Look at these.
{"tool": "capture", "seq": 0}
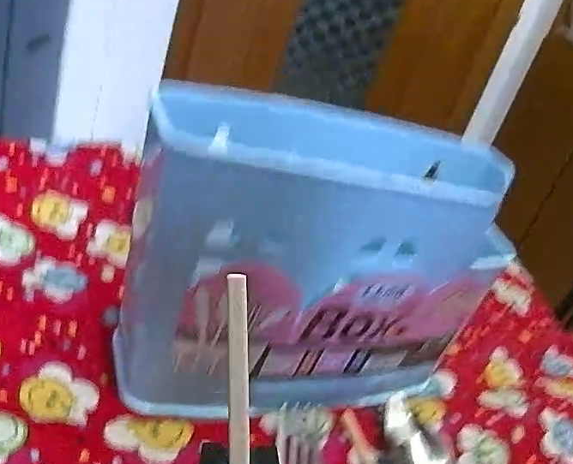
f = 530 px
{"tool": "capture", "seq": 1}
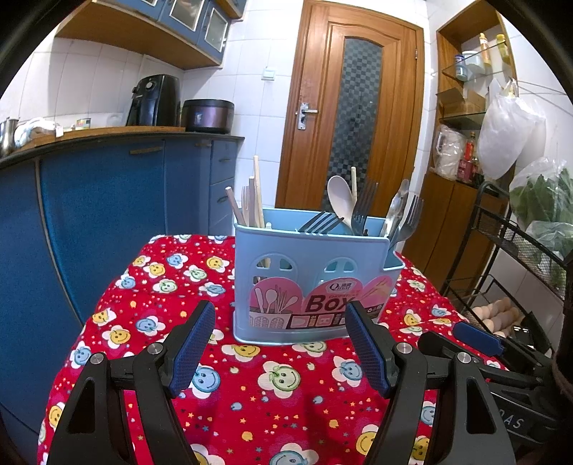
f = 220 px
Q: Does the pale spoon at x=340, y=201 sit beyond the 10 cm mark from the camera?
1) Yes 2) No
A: 1) Yes
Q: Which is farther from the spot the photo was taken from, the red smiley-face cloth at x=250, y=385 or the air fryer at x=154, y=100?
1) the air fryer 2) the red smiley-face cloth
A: 1) the air fryer
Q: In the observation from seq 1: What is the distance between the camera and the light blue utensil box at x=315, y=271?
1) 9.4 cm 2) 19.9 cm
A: 2) 19.9 cm
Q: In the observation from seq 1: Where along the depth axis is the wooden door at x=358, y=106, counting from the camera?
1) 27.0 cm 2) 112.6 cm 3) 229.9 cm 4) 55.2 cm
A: 2) 112.6 cm
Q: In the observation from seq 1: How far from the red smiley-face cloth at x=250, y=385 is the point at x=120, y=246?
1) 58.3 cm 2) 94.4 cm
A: 1) 58.3 cm
